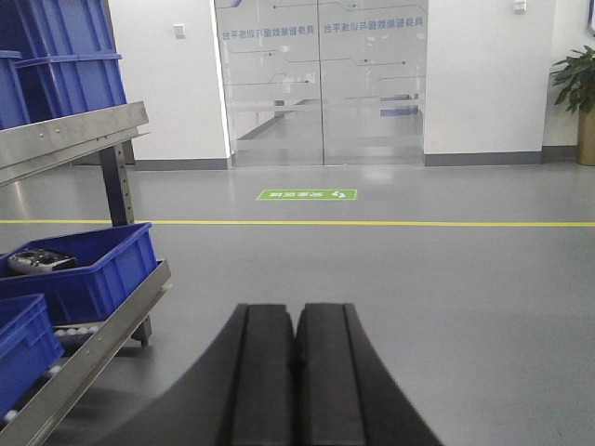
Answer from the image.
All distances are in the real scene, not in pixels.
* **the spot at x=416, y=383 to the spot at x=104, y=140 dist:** 1.18 metres
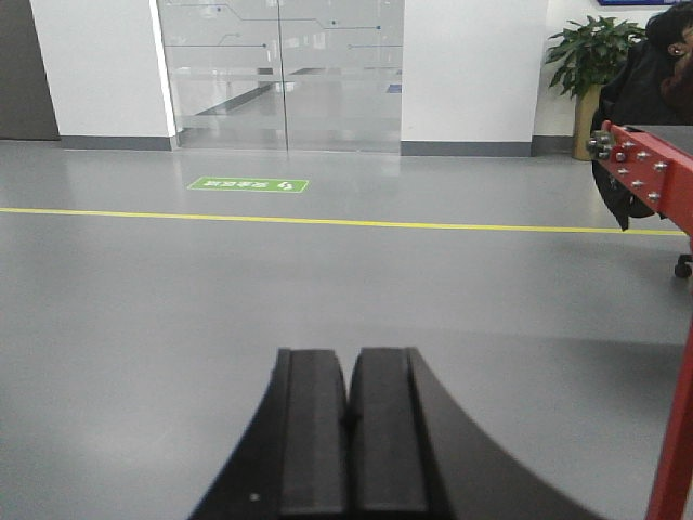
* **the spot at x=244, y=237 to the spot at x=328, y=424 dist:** 2.52 metres
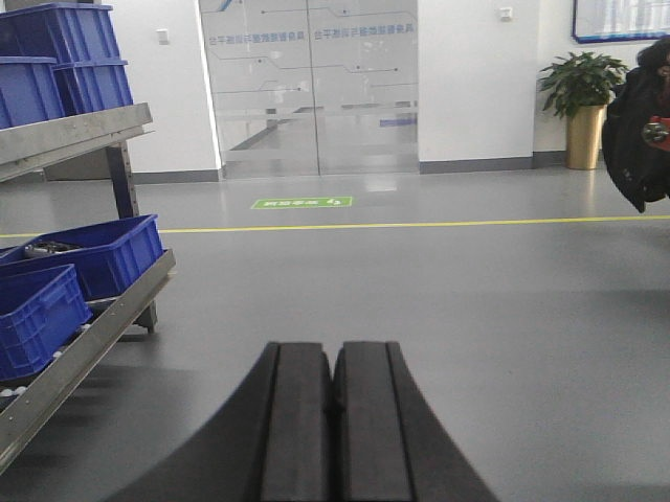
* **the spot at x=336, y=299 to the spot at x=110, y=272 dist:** 0.98 metres
